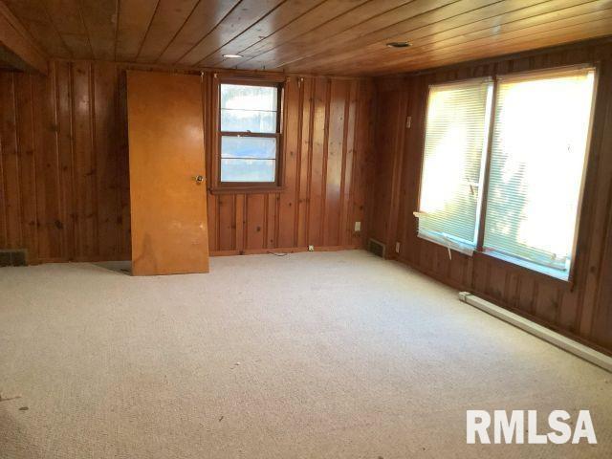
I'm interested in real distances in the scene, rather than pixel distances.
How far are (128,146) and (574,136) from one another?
4.01 meters

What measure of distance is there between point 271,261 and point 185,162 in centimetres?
143

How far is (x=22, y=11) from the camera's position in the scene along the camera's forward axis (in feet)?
9.74

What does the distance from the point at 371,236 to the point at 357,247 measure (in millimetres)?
228

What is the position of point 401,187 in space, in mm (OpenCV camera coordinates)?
(1078, -471, 5766)

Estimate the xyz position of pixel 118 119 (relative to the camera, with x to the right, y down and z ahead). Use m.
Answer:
(-1.95, -1.15, 5.29)

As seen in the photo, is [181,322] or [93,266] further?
[93,266]

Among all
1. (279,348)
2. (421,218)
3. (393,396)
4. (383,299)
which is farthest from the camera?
(421,218)

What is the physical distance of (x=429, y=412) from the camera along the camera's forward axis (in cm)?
264

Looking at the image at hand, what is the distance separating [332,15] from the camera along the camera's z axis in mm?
2889

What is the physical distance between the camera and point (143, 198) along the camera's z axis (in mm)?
4977

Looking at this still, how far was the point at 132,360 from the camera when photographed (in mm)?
3119

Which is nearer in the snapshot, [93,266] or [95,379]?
[95,379]

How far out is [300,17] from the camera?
2953 millimetres

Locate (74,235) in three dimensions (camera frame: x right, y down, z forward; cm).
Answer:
(-242, 6, 531)

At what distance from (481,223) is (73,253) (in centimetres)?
409

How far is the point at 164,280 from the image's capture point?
189 inches

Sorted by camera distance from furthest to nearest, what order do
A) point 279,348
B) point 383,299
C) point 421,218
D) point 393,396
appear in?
1. point 421,218
2. point 383,299
3. point 279,348
4. point 393,396

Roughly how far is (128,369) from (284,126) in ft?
11.7

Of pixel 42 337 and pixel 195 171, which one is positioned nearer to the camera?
pixel 42 337

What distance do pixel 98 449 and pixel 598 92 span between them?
3.63 meters

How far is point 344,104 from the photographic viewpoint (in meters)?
6.07

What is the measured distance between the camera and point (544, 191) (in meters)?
3.79
